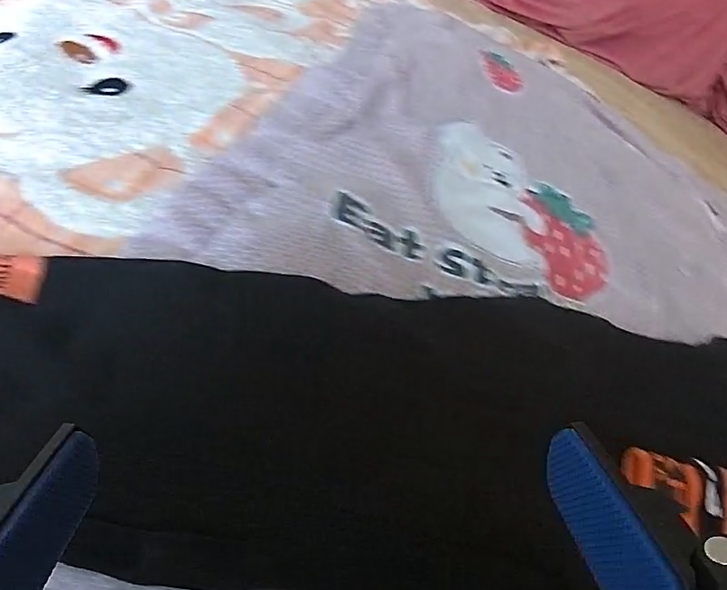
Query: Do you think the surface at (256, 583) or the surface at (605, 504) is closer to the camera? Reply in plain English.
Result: the surface at (605, 504)
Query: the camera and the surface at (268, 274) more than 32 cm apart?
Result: no
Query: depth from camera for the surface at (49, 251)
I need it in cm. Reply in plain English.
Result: Maybe 22.2 cm.
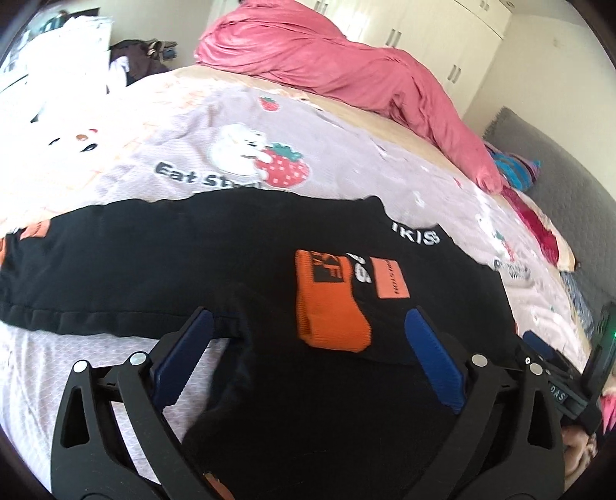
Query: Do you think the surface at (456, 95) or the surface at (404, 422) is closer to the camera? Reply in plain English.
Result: the surface at (404, 422)
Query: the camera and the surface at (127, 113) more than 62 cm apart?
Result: no
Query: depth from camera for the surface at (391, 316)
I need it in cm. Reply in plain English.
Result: Maybe 20.2 cm.
